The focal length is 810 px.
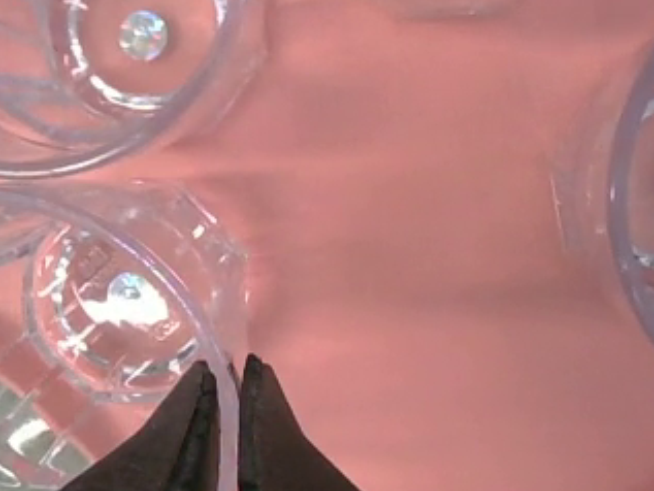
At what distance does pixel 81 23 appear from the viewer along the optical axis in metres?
0.225

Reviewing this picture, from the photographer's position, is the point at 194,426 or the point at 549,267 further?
the point at 549,267

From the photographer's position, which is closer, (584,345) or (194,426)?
(194,426)

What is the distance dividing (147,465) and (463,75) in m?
0.159

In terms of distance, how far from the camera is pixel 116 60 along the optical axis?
22.6 centimetres

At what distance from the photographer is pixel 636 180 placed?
223 millimetres

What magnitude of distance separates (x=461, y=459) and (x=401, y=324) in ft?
0.138

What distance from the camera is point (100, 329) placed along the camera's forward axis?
238 millimetres

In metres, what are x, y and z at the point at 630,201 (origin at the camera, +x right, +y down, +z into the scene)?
(0.080, -0.011, 0.223)

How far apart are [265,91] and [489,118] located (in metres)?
0.061

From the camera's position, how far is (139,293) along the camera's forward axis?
23.4 centimetres

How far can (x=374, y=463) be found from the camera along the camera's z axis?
0.232 meters

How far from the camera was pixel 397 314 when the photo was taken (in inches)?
9.01

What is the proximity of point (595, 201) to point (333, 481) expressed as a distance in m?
0.156

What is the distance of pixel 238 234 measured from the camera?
0.229 m

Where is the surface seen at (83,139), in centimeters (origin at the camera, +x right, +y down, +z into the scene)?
(-6.9, -3.0, 22.6)

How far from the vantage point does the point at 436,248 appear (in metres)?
0.227

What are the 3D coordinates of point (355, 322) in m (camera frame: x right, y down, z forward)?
(0.008, 0.022, 0.230)

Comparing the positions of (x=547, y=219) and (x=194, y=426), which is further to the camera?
(x=547, y=219)

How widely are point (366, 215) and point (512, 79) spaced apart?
5.3 cm

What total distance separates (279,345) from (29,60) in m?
0.108
